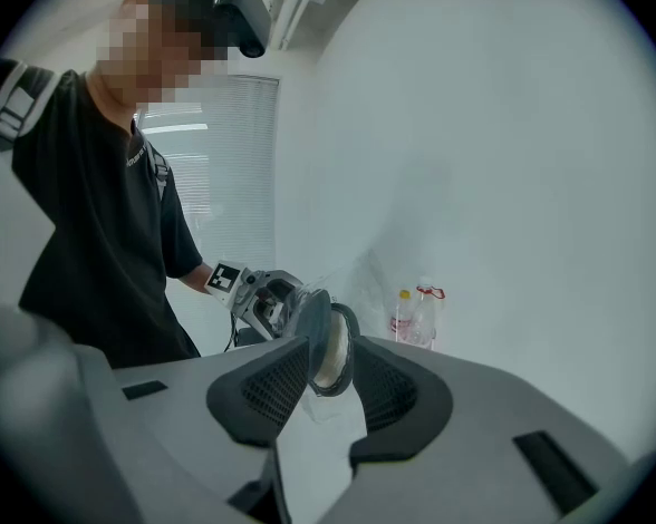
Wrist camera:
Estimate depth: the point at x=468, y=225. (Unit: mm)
Around 293 millimetres.
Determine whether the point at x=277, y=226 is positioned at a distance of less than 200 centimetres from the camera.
yes
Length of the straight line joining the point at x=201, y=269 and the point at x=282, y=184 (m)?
The distance is about 1.008 metres.
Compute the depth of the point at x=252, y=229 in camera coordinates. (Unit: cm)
Approximately 126.3 centimetres.
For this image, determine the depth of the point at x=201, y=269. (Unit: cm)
It's roughly 40.4 centimetres from the lens.
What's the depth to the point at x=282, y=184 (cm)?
Approximately 120.1 centimetres.
